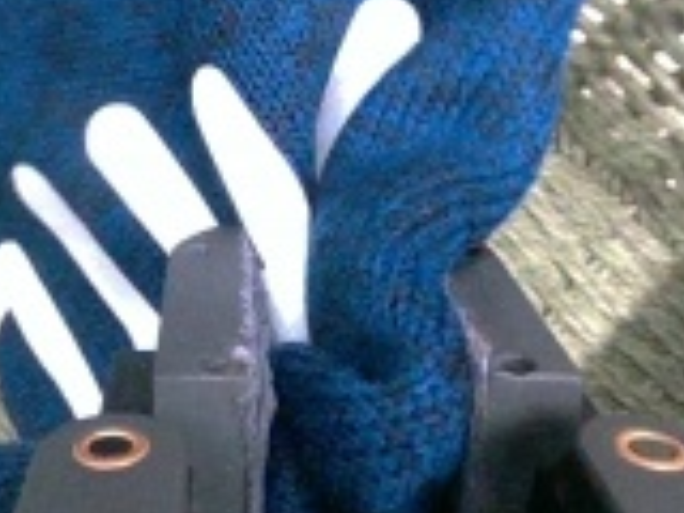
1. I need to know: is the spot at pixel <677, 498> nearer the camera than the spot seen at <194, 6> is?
Yep
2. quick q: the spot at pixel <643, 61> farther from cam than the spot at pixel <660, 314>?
Nope
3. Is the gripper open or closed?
The gripper is partly open, with fabric between its jaws.
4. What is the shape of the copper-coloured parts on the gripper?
Round rings
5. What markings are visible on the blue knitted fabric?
The fabric bears several elongated white stripes with rounded ends.
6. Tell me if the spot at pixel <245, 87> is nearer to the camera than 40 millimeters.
Nope
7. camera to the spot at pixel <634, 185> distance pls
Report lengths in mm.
234
